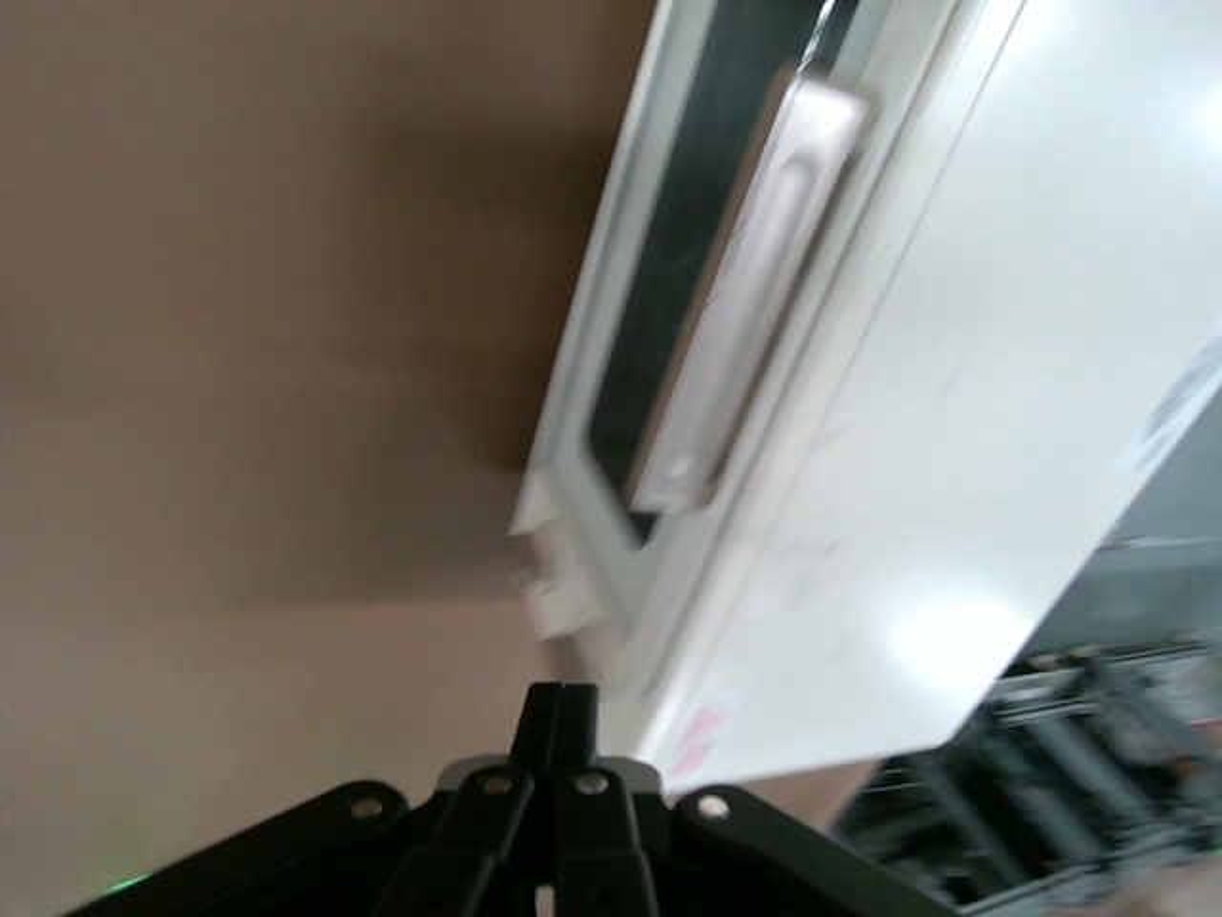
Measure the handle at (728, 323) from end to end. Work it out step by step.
Actual size ≈ 13.2 cm
Endpoints: (651, 511), (827, 84)
Size in the image = sqrt((827 - 651)^2 + (511 - 84)^2) = 462 px
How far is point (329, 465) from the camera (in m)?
0.40
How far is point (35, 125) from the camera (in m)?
0.27
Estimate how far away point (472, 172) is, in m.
0.34
